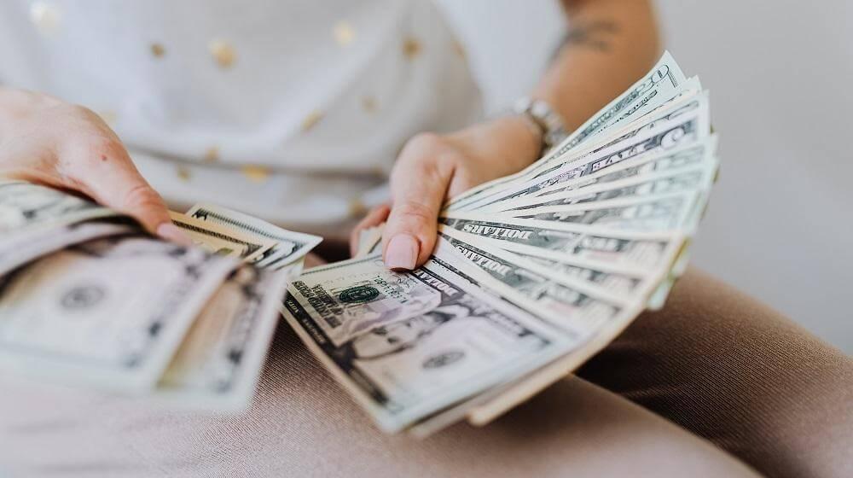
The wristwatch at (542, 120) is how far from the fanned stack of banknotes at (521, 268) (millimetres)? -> Approx. 190mm.
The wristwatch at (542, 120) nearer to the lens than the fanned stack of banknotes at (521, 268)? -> No.
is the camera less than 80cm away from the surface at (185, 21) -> Yes.
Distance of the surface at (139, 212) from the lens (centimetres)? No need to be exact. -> Approx. 37cm.
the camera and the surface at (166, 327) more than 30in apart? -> No.
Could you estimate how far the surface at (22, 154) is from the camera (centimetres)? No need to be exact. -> Approx. 38cm.
